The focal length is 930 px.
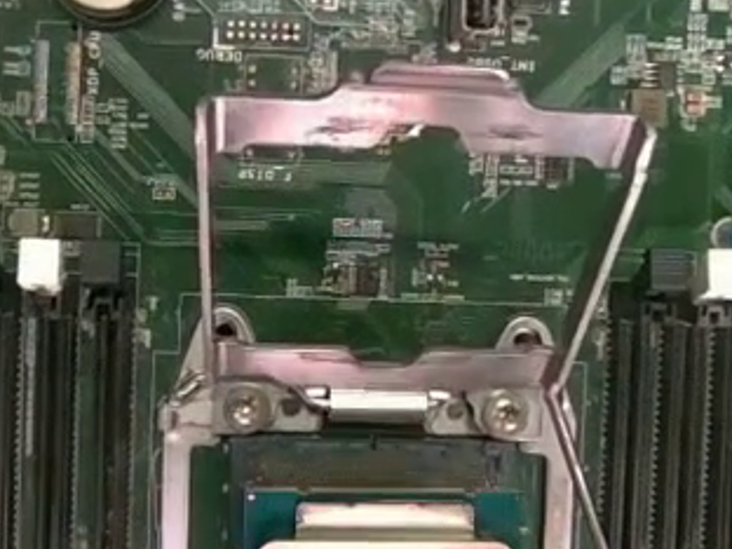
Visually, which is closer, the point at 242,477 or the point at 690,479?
the point at 242,477

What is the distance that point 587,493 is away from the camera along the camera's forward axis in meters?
0.177

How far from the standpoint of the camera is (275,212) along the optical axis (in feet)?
0.557

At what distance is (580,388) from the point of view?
177 mm

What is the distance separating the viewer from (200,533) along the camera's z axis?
170mm

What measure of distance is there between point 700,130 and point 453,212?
0.050 m

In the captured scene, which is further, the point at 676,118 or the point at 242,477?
the point at 676,118

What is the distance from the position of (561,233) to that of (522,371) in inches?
1.08

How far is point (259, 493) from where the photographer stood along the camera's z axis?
14.6cm

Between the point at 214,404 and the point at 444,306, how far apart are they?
0.046 metres

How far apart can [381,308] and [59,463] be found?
0.065m

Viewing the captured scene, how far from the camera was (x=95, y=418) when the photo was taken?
0.546 feet

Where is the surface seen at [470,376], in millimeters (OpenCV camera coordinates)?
(18, 18, 167)

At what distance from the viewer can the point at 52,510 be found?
6.56 inches

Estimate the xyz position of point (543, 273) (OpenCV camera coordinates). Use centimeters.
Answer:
(3.3, 0.0, 17.6)

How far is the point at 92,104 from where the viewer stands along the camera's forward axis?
0.543 ft

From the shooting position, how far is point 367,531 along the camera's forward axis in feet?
0.480

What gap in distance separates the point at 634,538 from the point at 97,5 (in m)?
0.138

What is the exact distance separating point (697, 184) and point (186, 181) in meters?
0.096

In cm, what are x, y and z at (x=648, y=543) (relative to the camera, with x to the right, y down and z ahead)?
(5.3, 5.1, 17.8)
